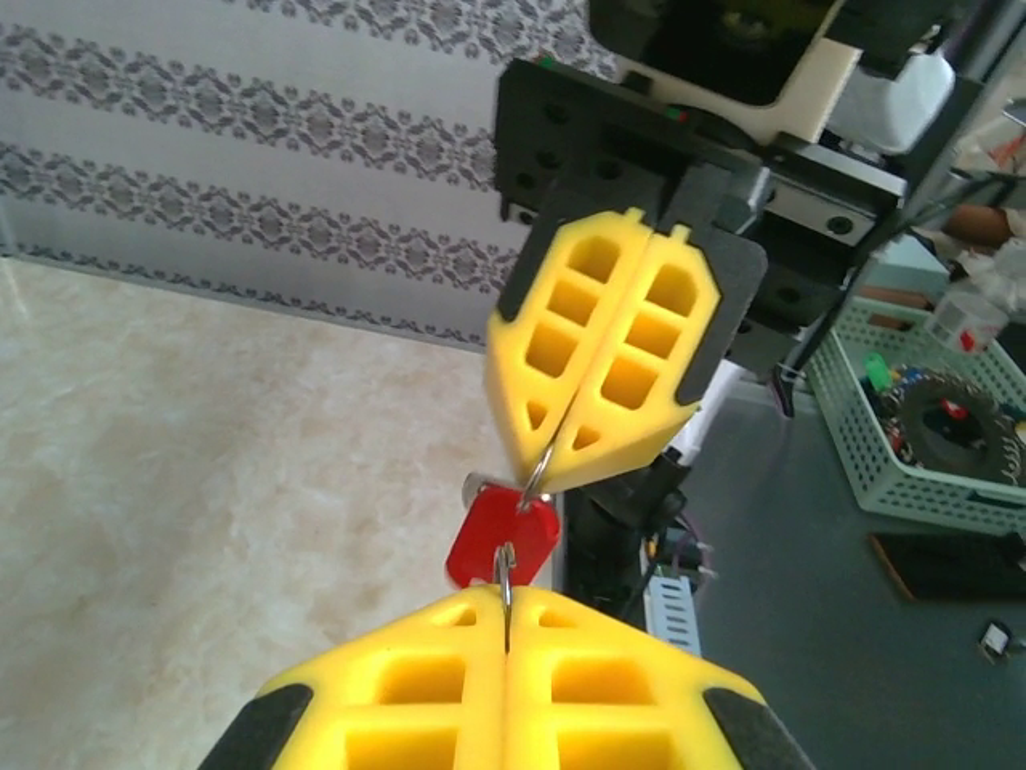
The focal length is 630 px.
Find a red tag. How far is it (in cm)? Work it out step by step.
Position in the image: (492, 522)
Opposite edges: (463, 526), (543, 563)
Span in pixels = √((543 - 463)² + (563 - 526)²) = 88 px
Physical span ≈ 2.1 cm
Distance = focal length · physical span / span in pixels = 630 · 2.1 / 88 = 15.0 cm
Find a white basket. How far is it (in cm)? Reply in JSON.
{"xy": [892, 488], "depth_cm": 65.5}
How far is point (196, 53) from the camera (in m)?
0.637
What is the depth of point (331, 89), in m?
0.650
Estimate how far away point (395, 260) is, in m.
0.781
